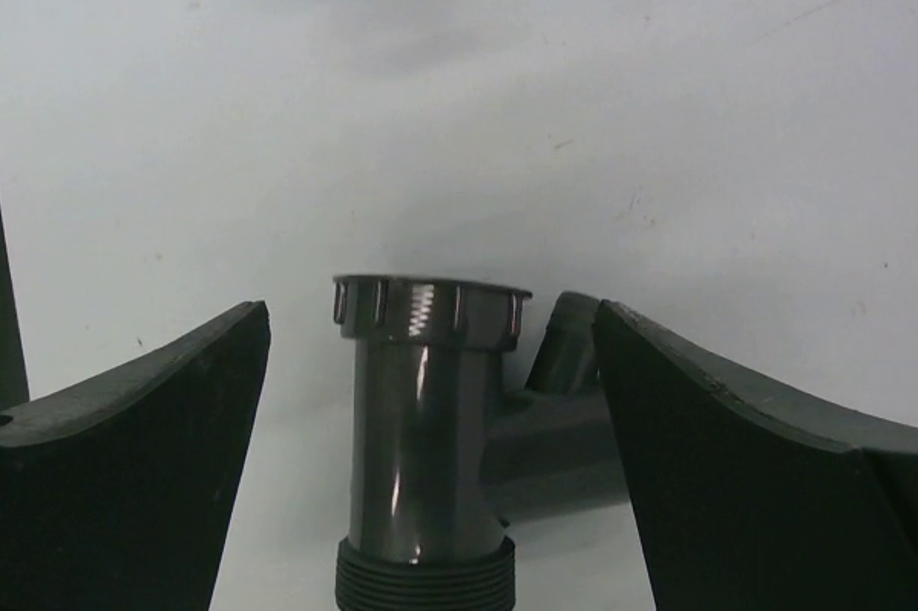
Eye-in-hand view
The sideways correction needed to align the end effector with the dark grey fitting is 0.009 meters to the right.
